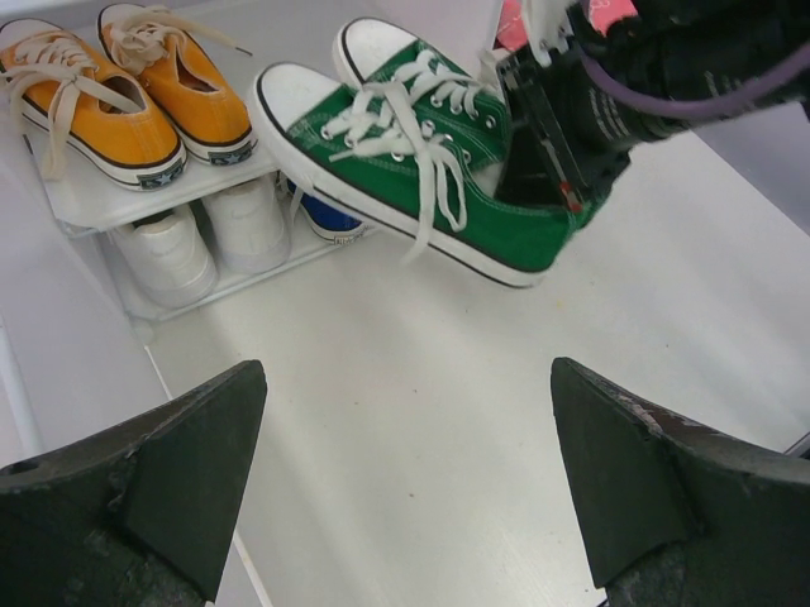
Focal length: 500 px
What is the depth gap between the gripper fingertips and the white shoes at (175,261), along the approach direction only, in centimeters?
24.6 cm

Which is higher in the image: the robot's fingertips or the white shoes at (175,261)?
the white shoes at (175,261)

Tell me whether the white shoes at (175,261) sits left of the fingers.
yes

